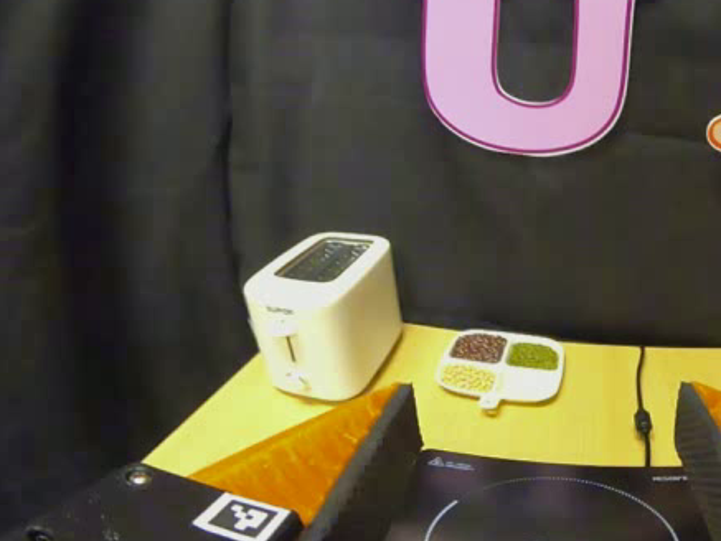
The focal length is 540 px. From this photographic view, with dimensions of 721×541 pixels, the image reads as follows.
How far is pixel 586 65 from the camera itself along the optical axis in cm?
51.9

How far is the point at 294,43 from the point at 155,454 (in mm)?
623

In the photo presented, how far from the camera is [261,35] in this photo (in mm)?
698

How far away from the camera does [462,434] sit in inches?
21.92

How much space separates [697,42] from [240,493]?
62.5 cm

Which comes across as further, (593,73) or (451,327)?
(451,327)

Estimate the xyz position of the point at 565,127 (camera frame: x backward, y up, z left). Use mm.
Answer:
(-570, 192, -240)

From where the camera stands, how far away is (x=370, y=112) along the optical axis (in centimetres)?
68.2

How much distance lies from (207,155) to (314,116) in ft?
0.601

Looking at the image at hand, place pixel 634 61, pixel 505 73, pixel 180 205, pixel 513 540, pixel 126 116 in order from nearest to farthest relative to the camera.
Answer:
1. pixel 513 540
2. pixel 634 61
3. pixel 505 73
4. pixel 126 116
5. pixel 180 205

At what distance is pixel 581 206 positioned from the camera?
607 mm

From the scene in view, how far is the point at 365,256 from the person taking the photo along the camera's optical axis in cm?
65.5

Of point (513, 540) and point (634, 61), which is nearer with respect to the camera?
point (513, 540)

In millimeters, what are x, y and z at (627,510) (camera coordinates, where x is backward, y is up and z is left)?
(-357, -239, -189)

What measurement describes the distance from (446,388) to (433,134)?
14.42 inches

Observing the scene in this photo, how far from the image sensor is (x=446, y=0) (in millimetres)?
567

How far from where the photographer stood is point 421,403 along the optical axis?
0.614 m
